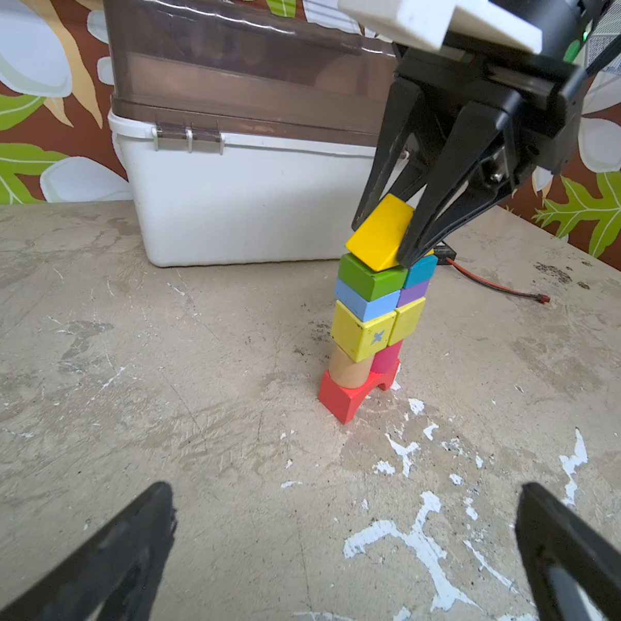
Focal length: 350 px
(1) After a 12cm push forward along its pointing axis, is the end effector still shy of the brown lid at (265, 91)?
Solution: Yes
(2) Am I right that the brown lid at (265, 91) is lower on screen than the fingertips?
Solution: No
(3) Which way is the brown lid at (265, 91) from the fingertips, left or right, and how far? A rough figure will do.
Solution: 7cm left
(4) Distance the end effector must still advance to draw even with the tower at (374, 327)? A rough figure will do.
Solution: 13cm
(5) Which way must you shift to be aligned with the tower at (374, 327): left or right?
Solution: Right
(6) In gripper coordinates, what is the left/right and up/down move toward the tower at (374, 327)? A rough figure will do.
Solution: 2cm right, 2cm down
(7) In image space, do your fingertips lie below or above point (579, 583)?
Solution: Above
